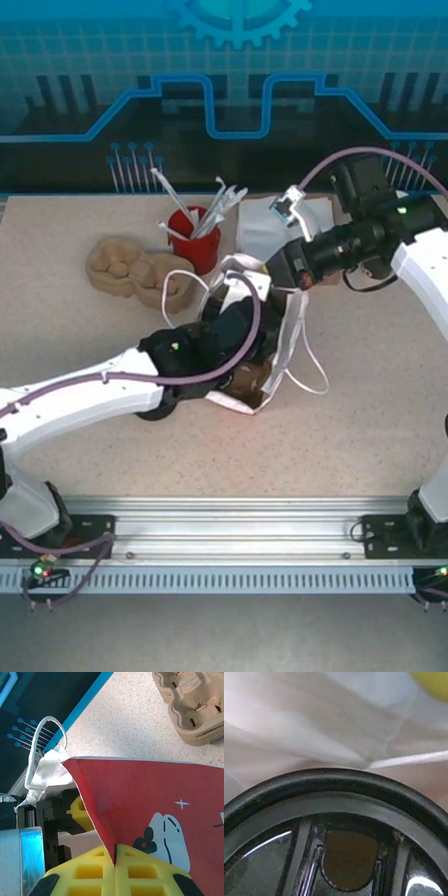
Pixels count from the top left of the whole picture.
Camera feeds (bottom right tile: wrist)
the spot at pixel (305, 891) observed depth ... 85 millimeters
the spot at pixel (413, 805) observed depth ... 91 millimeters
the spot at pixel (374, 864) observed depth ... 88 millimeters
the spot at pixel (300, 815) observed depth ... 86 millimeters
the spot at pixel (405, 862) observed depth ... 87 millimeters
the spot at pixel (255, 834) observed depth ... 85 millimeters
